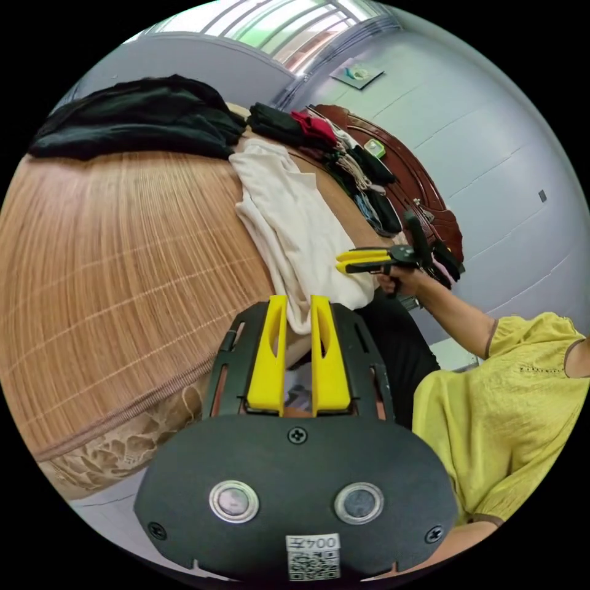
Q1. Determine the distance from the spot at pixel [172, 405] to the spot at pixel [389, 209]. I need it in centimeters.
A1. ~140.1 cm

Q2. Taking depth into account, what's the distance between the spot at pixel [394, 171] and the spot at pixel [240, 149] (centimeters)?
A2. ~155.3 cm

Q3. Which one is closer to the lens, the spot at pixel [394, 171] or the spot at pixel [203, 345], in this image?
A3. the spot at pixel [203, 345]

